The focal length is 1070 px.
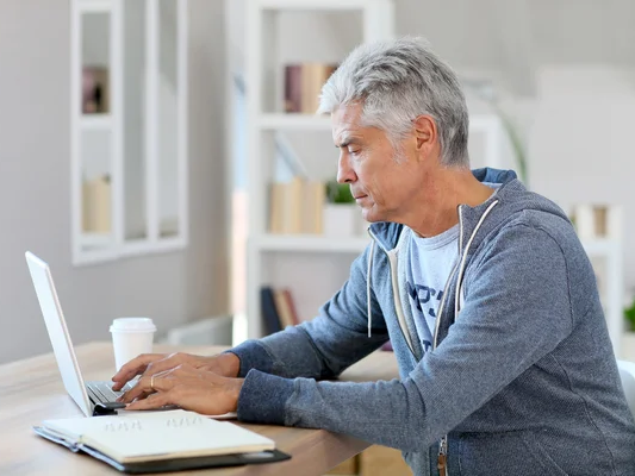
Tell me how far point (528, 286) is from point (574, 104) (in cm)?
596

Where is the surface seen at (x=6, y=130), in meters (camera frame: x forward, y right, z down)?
(2.84, -0.82, -0.28)

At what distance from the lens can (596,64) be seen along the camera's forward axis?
7.14 meters

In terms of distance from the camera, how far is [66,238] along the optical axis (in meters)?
3.17

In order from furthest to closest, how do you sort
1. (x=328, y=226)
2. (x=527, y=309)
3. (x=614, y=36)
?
(x=614, y=36)
(x=328, y=226)
(x=527, y=309)

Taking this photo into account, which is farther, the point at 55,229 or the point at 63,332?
the point at 55,229

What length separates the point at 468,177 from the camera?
1772mm

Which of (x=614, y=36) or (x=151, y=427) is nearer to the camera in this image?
(x=151, y=427)

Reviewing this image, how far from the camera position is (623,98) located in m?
7.13

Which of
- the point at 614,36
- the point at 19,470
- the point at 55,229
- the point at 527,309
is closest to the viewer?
the point at 19,470

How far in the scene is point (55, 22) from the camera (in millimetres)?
3092

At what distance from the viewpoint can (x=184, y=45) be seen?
4.17 m

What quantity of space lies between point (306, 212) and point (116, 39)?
1.00 metres

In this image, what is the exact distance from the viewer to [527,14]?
21.7 ft

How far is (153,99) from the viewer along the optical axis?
153 inches

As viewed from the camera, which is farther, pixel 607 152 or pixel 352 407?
pixel 607 152

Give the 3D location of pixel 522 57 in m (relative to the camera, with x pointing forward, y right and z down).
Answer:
(6.77, 1.29, -1.14)

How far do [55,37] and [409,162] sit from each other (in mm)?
1709

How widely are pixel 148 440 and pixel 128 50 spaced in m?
2.65

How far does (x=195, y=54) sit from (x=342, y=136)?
108 inches

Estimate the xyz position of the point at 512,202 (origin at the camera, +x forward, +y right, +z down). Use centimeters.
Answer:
(167, 30, -5)

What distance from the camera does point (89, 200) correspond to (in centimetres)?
336

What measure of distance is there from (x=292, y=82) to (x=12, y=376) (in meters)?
2.40
